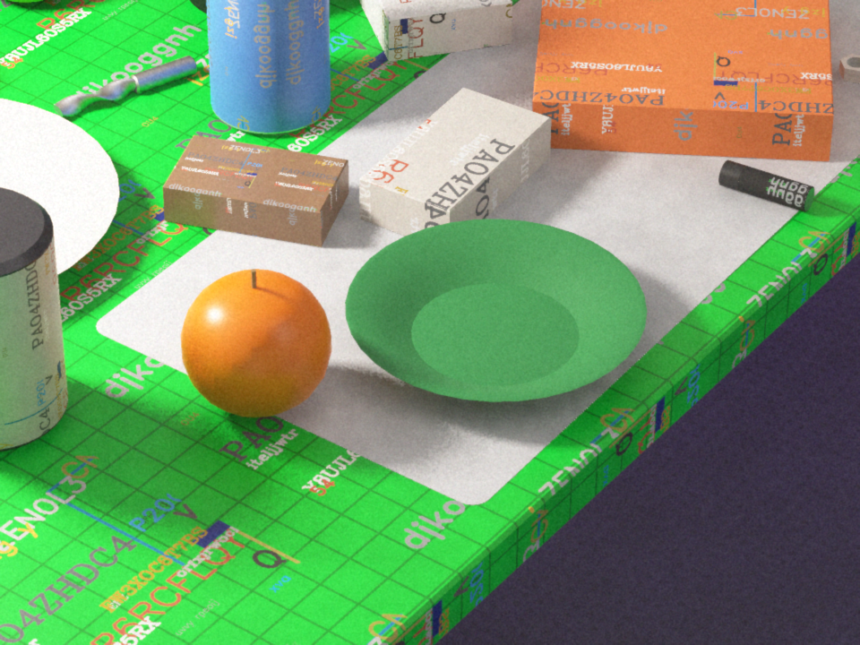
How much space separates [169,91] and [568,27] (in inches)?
8.85

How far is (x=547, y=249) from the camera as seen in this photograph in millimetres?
1608

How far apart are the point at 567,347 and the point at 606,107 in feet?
0.59

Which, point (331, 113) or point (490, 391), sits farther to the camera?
point (331, 113)

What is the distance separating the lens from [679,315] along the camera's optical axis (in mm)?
1589

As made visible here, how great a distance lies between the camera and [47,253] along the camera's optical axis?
1.46 metres

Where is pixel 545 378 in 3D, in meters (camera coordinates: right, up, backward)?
(0.056, -0.027, -1.540)

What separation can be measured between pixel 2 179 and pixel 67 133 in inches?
1.69

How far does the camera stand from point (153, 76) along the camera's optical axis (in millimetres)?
1745

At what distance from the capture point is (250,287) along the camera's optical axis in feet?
4.91

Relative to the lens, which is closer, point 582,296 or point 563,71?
point 582,296

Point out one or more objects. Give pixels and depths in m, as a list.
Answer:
- plate (495,310): 1.586 m
- box (256,190): 1.635 m

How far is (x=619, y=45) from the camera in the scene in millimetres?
1733

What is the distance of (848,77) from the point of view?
1760 mm

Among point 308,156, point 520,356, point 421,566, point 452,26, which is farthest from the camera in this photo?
point 452,26

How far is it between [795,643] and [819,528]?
14.2 centimetres

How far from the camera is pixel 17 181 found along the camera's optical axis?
1674mm

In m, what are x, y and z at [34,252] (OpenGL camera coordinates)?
(-0.182, 0.032, -1.448)
